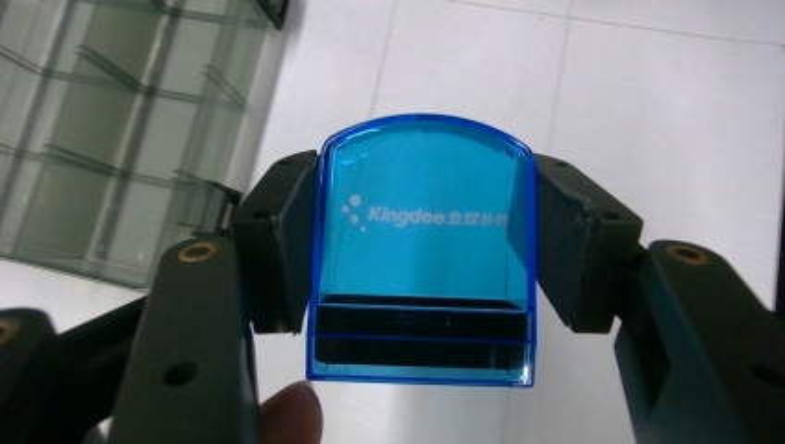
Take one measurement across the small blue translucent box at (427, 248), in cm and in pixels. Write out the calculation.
Physical size ≈ 4.8 cm
Edge pixels: (314, 245), (535, 252)
Size in the image = √((535 - 314)² + (252 - 245)²) = 221 px
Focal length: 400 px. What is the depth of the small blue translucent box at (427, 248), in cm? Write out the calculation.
Depth = focal length · physical size / size in the image = 400 · 4.8 / 221 = 8.7 cm
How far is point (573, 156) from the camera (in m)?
0.202
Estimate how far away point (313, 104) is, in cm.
21.4
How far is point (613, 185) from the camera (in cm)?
19.8
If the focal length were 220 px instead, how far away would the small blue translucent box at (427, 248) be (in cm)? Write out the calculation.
Depth = focal length · physical size / size in the image = 220 · 4.8 / 221 = 4.8 cm
